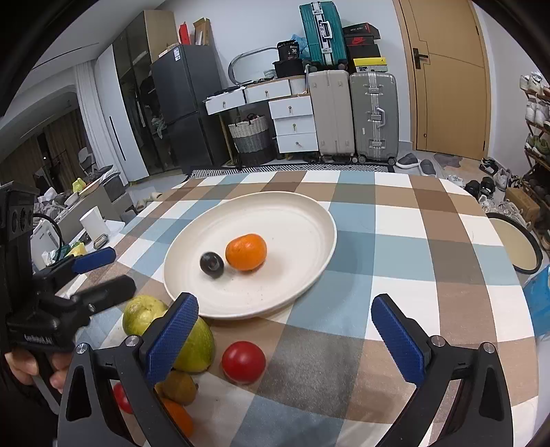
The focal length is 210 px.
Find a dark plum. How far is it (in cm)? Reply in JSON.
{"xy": [212, 264], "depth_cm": 20.5}
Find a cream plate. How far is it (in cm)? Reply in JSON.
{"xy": [295, 219], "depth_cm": 26.5}
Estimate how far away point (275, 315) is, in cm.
17.2
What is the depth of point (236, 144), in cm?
178.1
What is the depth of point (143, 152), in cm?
221.9
